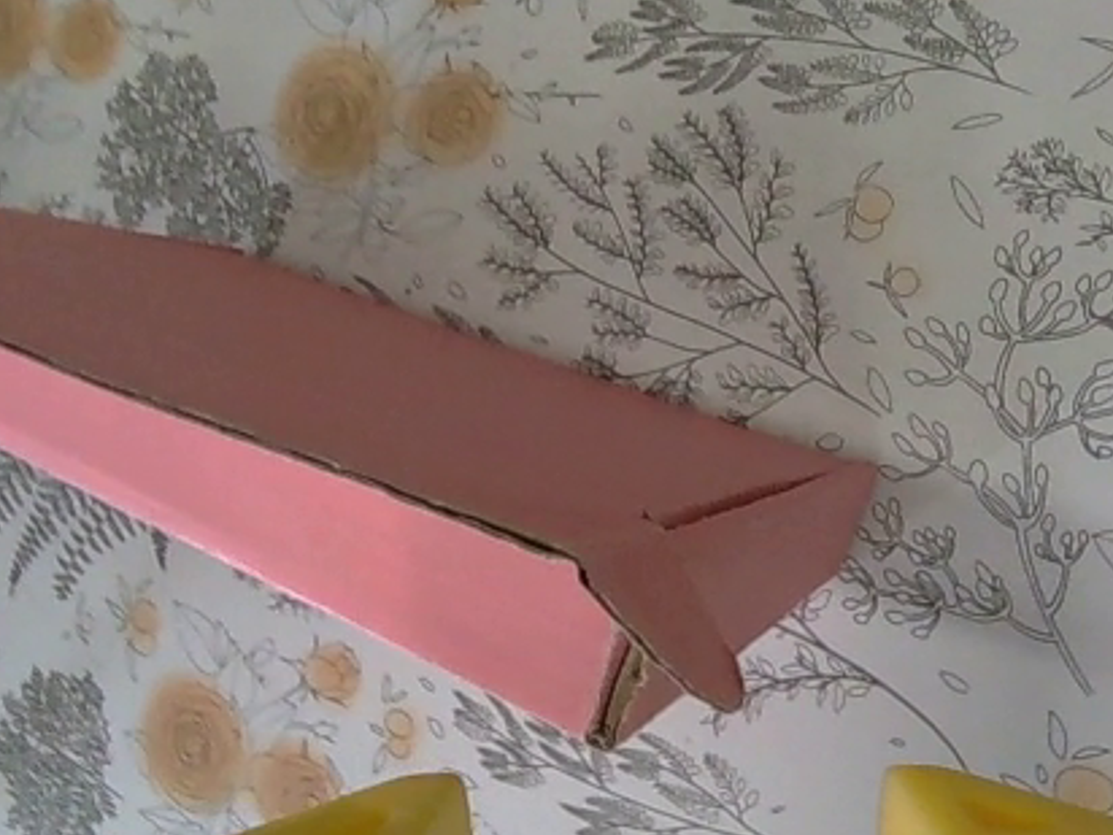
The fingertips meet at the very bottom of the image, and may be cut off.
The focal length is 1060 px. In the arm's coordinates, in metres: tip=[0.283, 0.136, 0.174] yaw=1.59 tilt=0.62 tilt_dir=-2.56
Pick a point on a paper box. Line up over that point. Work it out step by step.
Paper box: pixel (579, 541)
Spot straight below the gripper: (916, 617)
Offset right in the image ≈ -0.018 m
Offset up in the image ≈ 0.023 m
Image right, in the arm's axes = (cos(yaw), sin(yaw)) = (cos(1.59), sin(1.59)) = (-0.019, 1.000)
Image up, in the arm's axes = (-sin(yaw), cos(yaw)) = (-1.000, -0.019)
Move = offset right × image right + offset up × image up = -0.018 × (-0.019, 1.000) + 0.023 × (-1.000, -0.019) = (-0.023, -0.018) m
New position = tip + move = (0.283, 0.136) + (-0.023, -0.018) = (0.260, 0.118) m
Distance to move = √((-0.023)² + (-0.018)²) = 0.029 m
Lined up before moving (within 0.02 m)? 0.029 ≥ 0.02, so no
